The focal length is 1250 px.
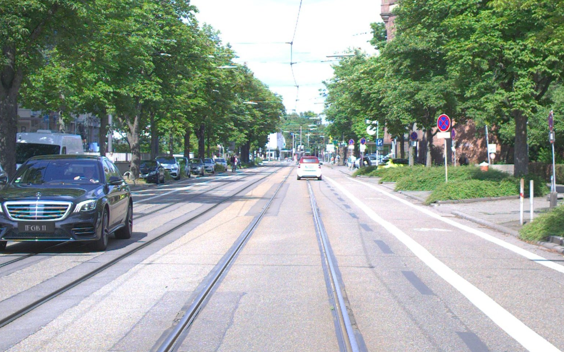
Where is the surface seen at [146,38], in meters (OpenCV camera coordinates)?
(-6.02, -6.10, 55.52)

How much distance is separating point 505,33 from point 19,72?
15.7 meters

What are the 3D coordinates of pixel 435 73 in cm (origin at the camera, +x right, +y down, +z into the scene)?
(893, -593, 7248)

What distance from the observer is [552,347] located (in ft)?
33.3

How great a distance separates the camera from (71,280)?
49.4 ft

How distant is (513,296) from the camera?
45.2 ft

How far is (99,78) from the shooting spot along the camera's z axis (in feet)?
159

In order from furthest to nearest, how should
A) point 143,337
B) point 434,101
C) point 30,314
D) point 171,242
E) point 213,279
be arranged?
point 434,101 > point 171,242 > point 213,279 > point 30,314 > point 143,337

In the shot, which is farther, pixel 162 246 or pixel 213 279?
pixel 162 246

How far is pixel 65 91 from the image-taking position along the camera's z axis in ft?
157

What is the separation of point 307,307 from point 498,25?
98.5 feet

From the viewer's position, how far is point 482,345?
1017 centimetres

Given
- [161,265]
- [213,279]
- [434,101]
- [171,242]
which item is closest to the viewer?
[213,279]

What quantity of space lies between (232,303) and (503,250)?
366 inches

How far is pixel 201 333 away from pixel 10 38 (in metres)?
23.8

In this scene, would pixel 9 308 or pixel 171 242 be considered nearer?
pixel 9 308

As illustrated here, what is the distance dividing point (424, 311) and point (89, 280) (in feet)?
15.9

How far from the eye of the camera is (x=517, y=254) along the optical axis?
20.3m

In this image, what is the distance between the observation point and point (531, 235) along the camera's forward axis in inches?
958

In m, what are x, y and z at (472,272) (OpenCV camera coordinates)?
(2.54, 1.29, 16.69)

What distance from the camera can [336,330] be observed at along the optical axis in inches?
429

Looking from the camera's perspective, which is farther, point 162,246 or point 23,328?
point 162,246

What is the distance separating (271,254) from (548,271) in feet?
14.2
